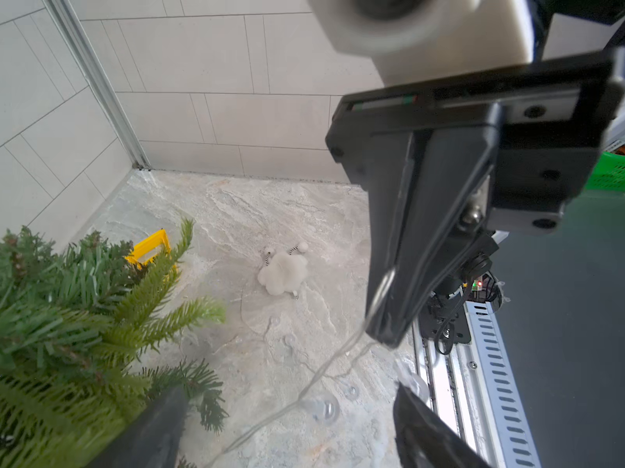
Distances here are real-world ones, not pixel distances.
Question: Work out how far the spot at (592, 436) is from the spot at (78, 370).
Answer: ~56.1 cm

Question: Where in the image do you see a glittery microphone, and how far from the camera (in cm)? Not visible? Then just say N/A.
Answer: N/A

Question: Find a fluffy white toy and give the pixel. Not visible? Then just say N/A.
Answer: (284, 270)

